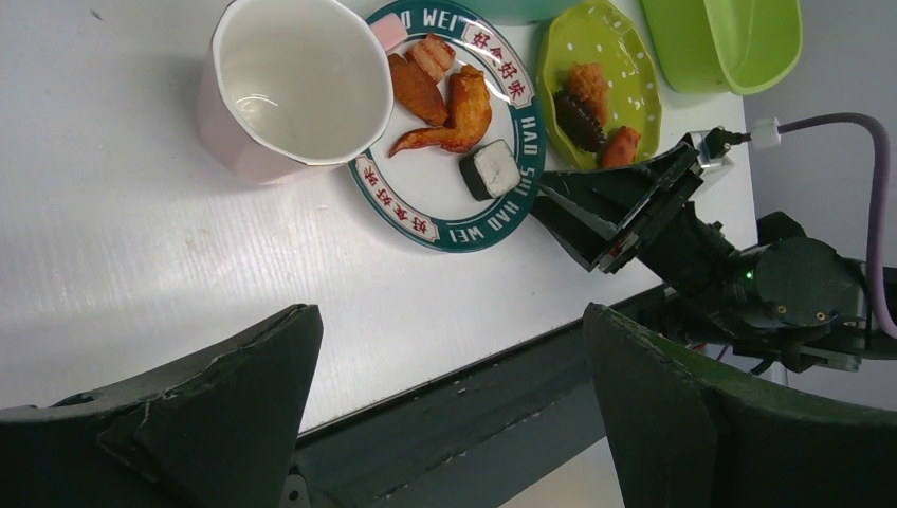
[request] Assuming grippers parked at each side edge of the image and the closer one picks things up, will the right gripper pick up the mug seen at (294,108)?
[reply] no
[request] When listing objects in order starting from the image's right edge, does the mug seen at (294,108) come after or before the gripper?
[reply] after
